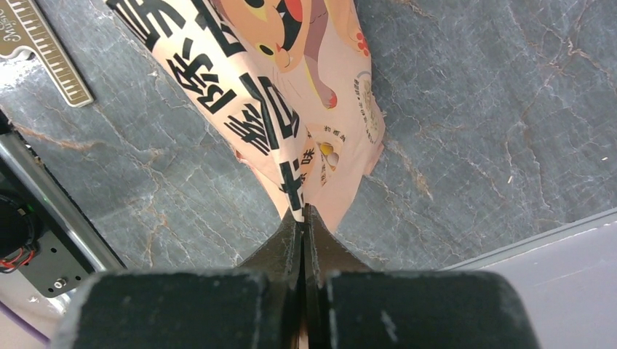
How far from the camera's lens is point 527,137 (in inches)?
11.31

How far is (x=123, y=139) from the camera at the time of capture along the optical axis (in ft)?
0.98

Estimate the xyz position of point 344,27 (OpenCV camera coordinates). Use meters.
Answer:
(0.023, -0.089, 0.189)

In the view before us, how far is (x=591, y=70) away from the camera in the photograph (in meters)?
0.27

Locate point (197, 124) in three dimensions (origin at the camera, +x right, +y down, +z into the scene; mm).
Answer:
(-103, -47, 293)

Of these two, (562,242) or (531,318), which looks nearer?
(562,242)

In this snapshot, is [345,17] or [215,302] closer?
[215,302]

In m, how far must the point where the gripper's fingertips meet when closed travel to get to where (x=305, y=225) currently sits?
0.04

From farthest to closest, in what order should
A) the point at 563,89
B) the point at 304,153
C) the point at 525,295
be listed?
the point at 525,295, the point at 563,89, the point at 304,153

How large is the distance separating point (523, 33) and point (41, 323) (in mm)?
600

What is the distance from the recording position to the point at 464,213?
1.037 feet

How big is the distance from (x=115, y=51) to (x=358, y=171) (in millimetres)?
240

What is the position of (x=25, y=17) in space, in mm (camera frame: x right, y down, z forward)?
(-233, -131, 258)

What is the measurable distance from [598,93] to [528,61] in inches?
2.79

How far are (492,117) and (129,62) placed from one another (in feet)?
1.08

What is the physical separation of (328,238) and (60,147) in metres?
0.33

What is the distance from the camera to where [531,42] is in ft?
0.85

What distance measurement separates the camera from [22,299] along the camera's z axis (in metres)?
0.37

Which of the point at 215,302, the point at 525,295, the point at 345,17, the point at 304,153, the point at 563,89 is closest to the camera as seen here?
the point at 215,302

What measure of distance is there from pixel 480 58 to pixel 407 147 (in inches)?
3.78

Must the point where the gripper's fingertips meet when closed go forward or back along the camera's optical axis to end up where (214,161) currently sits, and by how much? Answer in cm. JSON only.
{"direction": "forward", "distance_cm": 15.6}

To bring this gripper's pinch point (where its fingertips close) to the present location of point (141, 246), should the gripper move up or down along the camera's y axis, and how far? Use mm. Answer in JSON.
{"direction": "down", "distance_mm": 61}

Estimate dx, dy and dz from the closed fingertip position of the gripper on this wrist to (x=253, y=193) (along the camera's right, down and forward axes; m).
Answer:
(-0.052, 0.000, 0.166)

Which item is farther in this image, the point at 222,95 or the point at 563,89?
the point at 563,89

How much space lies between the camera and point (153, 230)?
335 millimetres

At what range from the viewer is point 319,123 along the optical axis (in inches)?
6.11

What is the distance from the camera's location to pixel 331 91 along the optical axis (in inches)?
6.63
